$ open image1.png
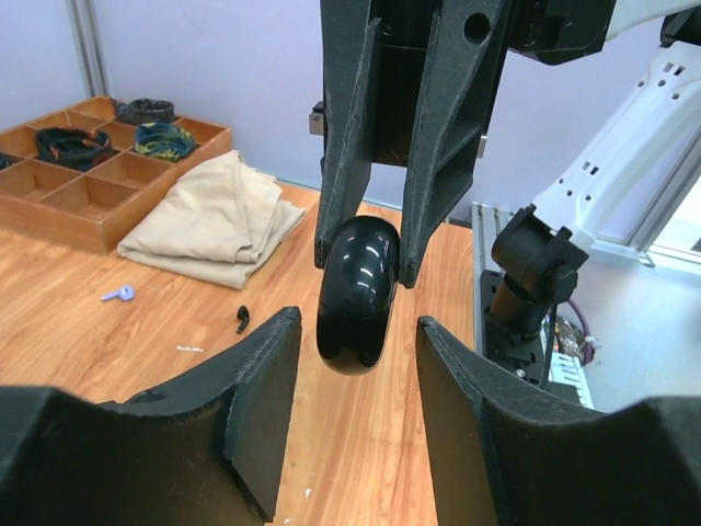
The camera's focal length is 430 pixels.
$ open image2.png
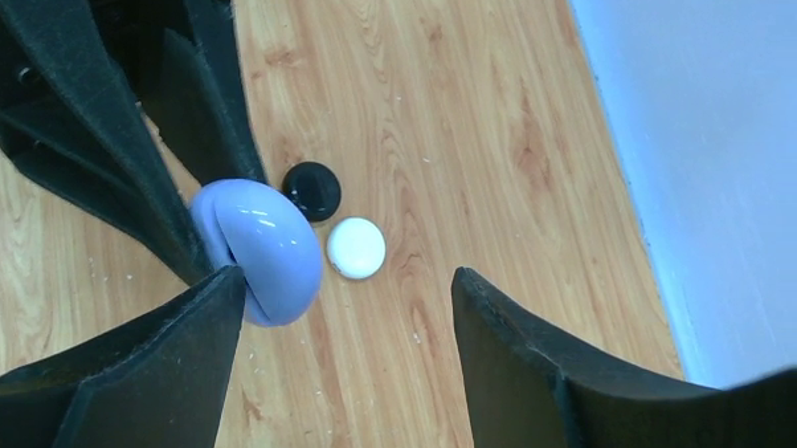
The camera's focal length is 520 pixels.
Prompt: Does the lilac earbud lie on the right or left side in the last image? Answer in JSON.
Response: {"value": "left"}

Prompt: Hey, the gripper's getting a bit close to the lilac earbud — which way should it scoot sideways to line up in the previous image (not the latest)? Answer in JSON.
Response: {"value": "left"}

